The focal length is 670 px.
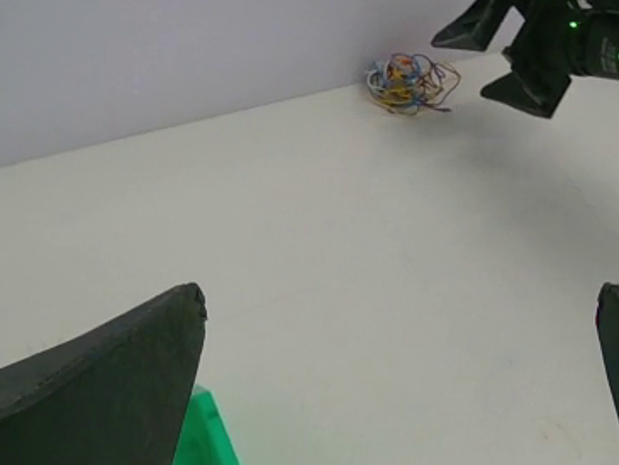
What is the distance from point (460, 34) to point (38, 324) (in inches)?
17.22

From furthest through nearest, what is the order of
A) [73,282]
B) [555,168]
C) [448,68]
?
[448,68]
[555,168]
[73,282]

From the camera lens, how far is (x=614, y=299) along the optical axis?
5.24 inches

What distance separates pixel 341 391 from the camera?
0.536m

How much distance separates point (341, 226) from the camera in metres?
0.657

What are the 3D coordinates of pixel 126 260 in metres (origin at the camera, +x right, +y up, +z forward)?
(-0.160, -0.025, 0.619)

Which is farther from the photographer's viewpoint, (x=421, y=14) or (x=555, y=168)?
(x=421, y=14)

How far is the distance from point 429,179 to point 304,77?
0.634 ft

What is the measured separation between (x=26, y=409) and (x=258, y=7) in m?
0.649

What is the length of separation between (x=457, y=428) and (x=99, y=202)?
393 millimetres

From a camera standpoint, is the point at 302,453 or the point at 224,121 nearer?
the point at 302,453

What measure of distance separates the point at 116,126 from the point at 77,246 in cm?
15.3

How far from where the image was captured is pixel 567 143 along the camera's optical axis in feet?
2.489

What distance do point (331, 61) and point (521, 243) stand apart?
1.008 ft

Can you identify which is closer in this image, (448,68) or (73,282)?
(73,282)

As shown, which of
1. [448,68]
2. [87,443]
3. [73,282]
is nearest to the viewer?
[87,443]

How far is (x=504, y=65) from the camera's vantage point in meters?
0.861

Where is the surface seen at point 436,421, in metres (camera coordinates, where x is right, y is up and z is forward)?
(0.101, -0.150, 0.520)

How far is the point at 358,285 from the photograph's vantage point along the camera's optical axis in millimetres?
609

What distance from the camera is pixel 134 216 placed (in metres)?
0.656

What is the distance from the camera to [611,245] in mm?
652

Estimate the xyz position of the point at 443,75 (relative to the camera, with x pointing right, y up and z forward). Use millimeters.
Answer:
(170, 199, 826)

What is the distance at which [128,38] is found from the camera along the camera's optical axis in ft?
2.147
